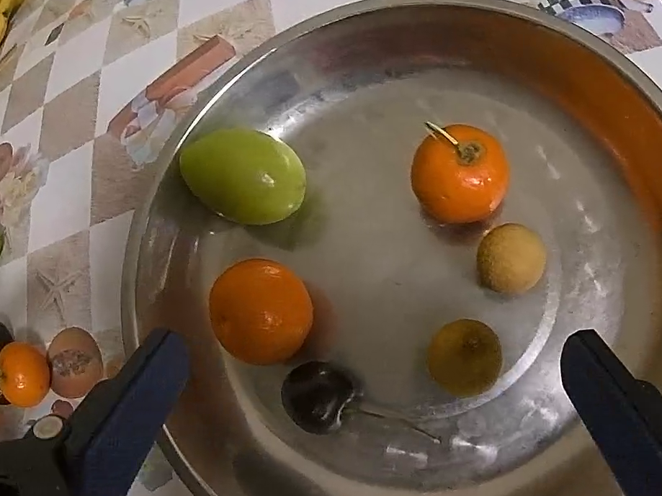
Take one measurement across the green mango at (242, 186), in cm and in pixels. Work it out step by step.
Physical size: about 4.0 cm
Opposite edges: (242, 127), (242, 224)
Size in the image = 224 - 127 = 97 px
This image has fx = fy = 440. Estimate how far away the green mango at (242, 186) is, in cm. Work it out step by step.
Depth = focal length * physical size / size in the image = 440 * 4.0 / 97 = 18.1 cm
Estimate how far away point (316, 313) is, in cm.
17.5
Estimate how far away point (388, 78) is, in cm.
20.2
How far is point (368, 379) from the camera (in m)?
0.162
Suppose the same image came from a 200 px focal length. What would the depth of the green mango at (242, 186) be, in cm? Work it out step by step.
Depth = focal length * physical size / size in the image = 200 * 4.0 / 97 = 8.2 cm
